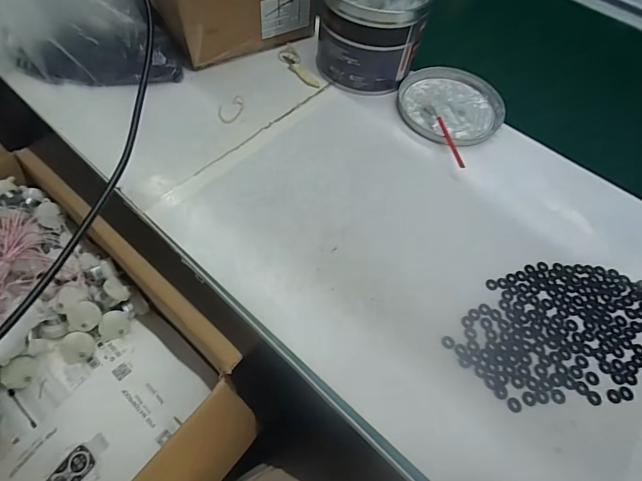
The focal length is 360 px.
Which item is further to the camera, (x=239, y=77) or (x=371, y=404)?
(x=239, y=77)

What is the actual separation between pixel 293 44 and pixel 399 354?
0.419m

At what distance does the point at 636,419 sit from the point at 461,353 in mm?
138

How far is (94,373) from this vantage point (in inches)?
16.07

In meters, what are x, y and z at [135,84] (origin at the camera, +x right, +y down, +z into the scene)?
(-0.223, -0.188, 0.438)

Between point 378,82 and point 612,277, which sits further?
point 378,82

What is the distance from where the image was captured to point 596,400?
291 millimetres

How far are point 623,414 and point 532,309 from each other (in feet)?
0.320

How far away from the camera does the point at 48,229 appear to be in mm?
471

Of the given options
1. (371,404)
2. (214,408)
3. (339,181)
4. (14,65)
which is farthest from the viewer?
(14,65)

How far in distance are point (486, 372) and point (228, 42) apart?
1.498 ft

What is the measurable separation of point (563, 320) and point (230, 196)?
0.330 metres

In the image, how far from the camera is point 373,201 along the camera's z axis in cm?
37.5

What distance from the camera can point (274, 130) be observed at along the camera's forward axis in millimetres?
414

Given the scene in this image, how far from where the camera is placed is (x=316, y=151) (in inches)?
15.88

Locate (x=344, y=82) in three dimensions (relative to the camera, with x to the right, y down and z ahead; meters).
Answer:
(0.029, -0.196, 0.452)

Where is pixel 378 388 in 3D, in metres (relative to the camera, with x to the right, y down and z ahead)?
(0.047, 0.120, 0.295)

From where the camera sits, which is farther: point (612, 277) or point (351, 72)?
point (351, 72)

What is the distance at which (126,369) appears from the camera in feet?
1.359

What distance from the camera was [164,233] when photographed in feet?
1.123

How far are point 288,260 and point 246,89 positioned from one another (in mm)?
240

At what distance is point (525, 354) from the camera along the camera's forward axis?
306 millimetres

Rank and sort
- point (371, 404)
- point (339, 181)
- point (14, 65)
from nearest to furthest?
1. point (371, 404)
2. point (339, 181)
3. point (14, 65)
